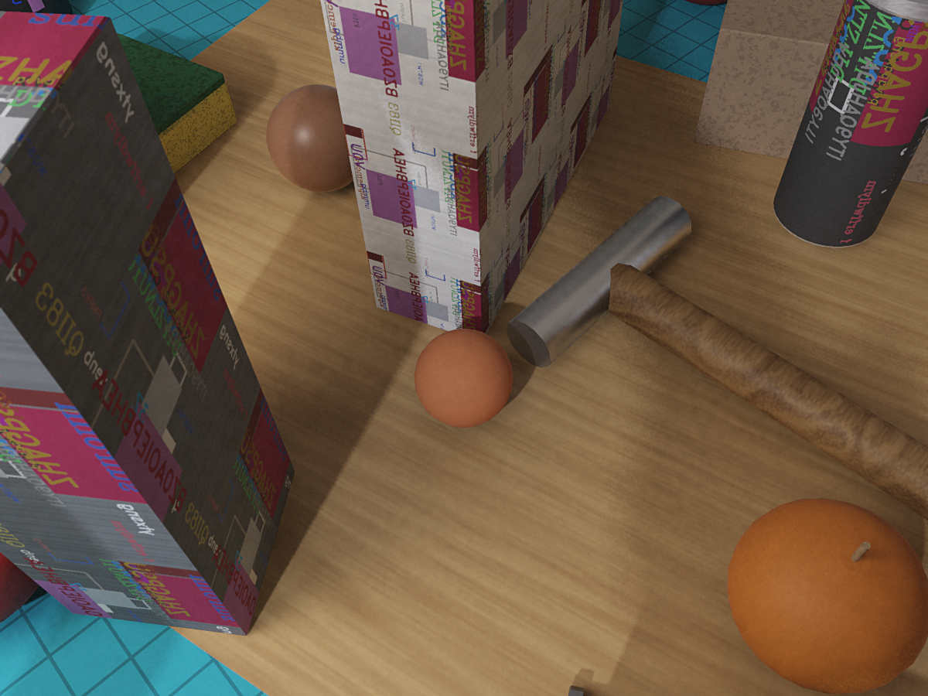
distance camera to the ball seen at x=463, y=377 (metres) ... 0.337
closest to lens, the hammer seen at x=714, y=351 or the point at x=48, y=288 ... point at x=48, y=288
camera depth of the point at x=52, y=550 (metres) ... 0.266
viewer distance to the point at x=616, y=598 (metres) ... 0.319
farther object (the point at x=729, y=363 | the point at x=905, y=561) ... point at x=729, y=363
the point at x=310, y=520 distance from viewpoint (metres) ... 0.343
